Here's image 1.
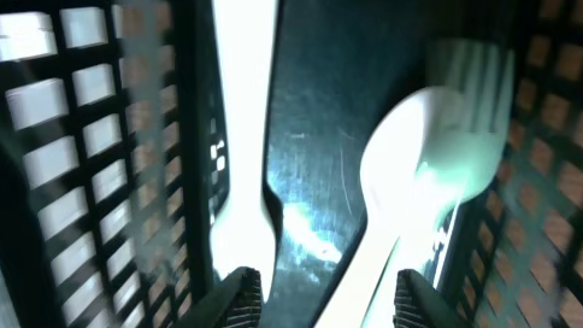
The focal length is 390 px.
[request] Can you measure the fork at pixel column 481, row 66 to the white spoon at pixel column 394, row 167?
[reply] 0.041 metres.
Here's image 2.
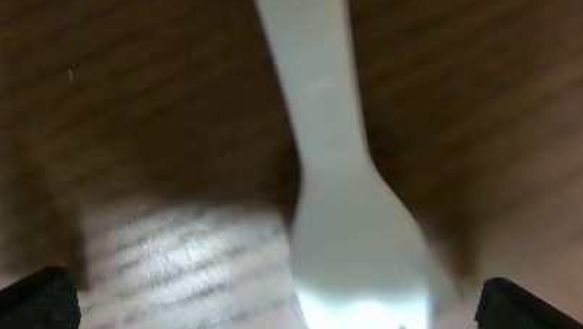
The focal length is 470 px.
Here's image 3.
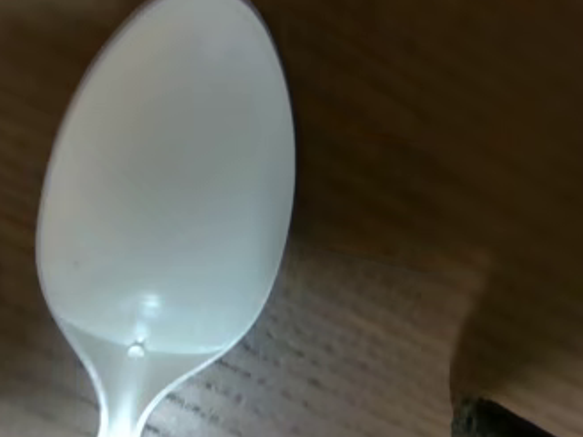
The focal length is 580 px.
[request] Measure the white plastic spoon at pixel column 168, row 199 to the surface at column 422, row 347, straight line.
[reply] 0.050 metres.
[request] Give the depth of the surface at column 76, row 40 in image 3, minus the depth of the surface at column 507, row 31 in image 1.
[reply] -0.034 metres.
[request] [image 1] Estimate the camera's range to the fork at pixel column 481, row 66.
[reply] 0.115 metres.
